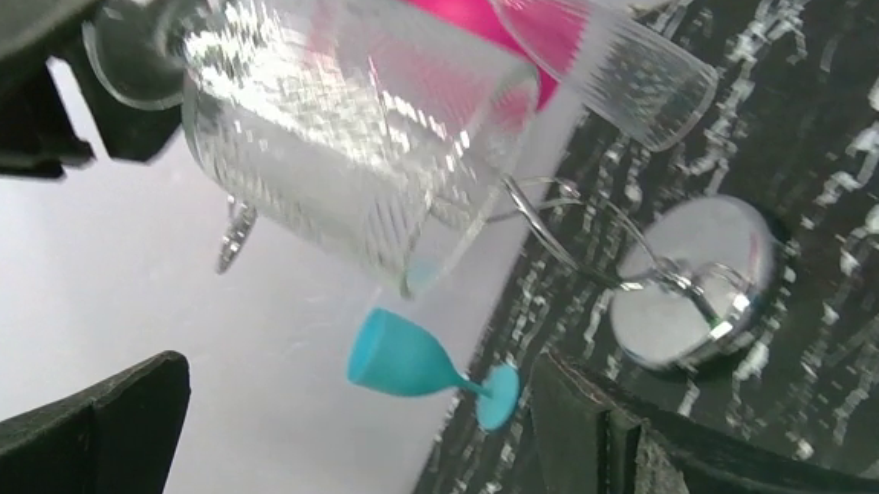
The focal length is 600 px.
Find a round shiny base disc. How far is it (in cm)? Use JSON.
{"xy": [662, 331], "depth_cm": 44.6}
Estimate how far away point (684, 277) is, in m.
0.441
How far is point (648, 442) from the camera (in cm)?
8.7
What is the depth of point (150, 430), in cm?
12.1
